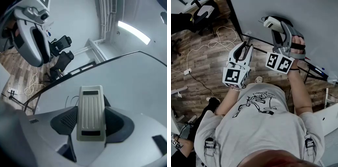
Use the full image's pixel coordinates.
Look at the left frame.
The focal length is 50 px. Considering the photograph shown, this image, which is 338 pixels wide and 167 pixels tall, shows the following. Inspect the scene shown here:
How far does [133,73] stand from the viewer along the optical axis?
0.132 metres

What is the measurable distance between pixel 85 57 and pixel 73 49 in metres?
0.845

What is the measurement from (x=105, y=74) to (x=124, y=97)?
0.116 metres

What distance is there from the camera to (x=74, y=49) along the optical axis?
8.212 ft

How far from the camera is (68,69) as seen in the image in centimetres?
264.6

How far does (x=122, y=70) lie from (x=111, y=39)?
3.180m

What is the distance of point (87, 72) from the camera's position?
252mm

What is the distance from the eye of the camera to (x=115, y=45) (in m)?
1.908

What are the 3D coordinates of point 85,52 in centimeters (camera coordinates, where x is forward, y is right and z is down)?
(251.3, 6.0, -169.7)

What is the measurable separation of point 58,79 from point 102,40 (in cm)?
301.6

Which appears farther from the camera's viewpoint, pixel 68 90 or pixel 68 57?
pixel 68 57

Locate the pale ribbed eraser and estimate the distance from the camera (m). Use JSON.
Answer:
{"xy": [90, 113], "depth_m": 0.081}

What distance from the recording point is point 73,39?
1.986 meters

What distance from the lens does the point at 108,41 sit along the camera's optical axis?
2098mm

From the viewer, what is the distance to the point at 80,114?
0.083m

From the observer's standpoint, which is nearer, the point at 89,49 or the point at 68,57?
the point at 68,57

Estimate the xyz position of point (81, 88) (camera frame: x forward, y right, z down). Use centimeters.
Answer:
(10.9, -0.5, 1.1)

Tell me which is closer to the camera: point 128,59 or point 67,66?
point 128,59
